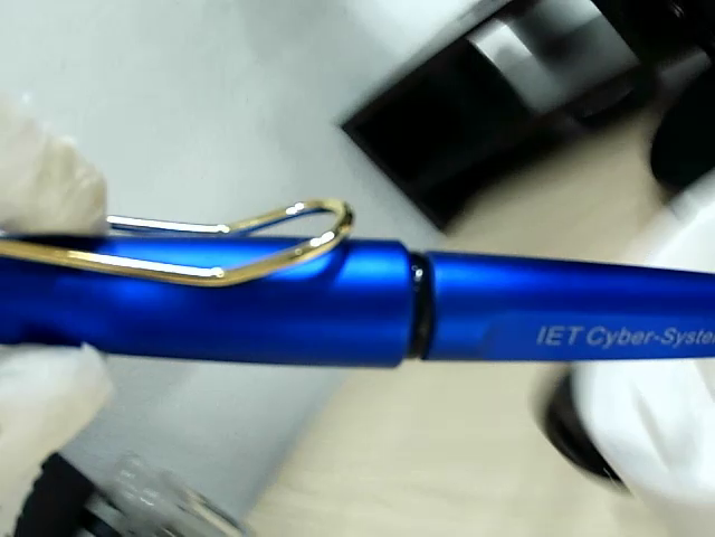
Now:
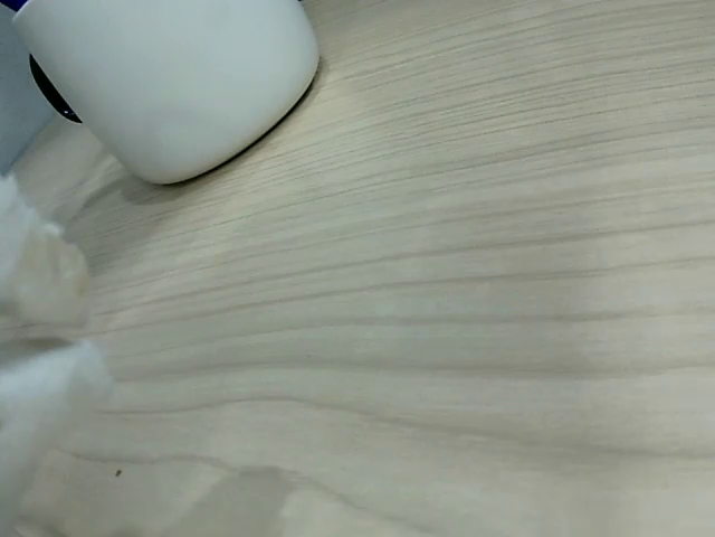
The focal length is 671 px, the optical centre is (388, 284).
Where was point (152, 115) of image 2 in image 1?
out of view
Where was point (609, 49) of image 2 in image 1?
out of view
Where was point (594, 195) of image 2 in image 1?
out of view
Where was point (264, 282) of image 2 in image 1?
out of view
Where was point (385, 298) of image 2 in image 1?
out of view
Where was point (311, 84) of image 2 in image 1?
out of view
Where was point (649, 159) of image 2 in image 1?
out of view
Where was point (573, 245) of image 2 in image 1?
out of view
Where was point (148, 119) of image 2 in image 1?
out of view
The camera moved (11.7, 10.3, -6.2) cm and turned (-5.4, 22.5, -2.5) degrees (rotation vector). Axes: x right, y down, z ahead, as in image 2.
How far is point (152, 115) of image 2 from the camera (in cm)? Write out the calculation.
Same point in image 1: out of view, so can't triangulate
Depth by eye ≈ 17.4 cm
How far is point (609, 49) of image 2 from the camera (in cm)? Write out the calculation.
Same point in image 1: out of view, so can't triangulate
Depth by eye ≈ 14.2 cm
